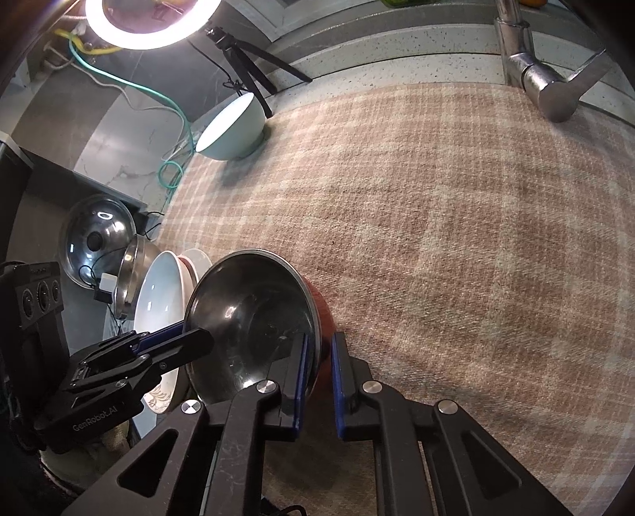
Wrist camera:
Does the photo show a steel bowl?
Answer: yes
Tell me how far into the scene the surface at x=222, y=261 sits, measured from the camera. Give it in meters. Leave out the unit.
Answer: 0.149
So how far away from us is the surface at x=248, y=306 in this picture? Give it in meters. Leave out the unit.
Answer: 0.171
